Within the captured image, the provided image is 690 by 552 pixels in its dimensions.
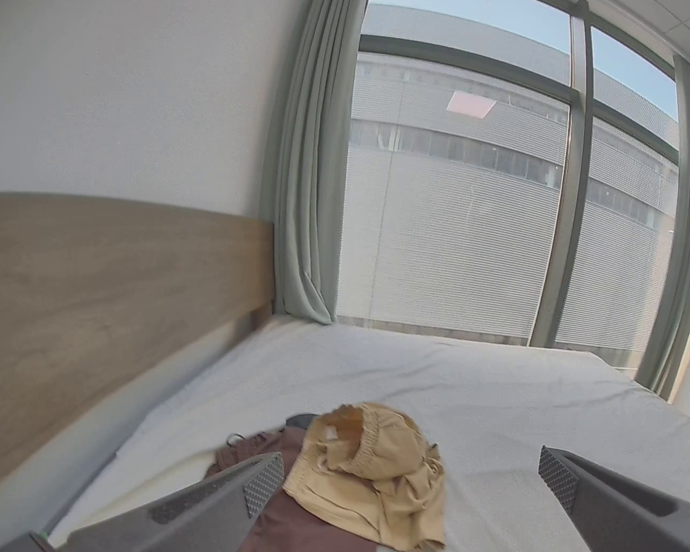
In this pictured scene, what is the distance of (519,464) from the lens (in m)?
0.455

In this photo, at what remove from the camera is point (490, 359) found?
112.5 cm

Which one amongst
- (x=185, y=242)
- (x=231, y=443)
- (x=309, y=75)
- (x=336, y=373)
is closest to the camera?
(x=231, y=443)

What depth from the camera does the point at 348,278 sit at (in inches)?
60.87

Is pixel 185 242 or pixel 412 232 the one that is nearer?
pixel 185 242

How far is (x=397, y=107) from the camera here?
1440 mm

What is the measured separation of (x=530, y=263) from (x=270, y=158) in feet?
5.105

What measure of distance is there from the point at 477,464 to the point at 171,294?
2.853ft

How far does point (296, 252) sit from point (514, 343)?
4.596 feet

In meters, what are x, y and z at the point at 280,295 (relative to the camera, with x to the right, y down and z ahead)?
(-0.333, 0.093, 1.431)

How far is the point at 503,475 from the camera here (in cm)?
43.0

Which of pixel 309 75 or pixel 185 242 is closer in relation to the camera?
pixel 185 242

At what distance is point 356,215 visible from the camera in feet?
4.966

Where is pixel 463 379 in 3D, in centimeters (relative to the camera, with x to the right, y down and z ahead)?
(42.6, 37.7, 89.9)

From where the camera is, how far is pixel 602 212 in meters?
1.263

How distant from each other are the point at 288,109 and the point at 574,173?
1.621m

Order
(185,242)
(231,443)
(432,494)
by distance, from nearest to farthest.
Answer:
1. (432,494)
2. (231,443)
3. (185,242)

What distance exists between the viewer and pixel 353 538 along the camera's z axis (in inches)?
11.50

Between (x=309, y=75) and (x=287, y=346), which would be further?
(x=309, y=75)

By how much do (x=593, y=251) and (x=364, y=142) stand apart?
5.018 feet

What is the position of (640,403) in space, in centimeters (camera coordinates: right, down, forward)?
(121.6, 50.2, 65.2)

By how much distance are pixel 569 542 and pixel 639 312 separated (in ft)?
6.585

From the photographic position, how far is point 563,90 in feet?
4.180
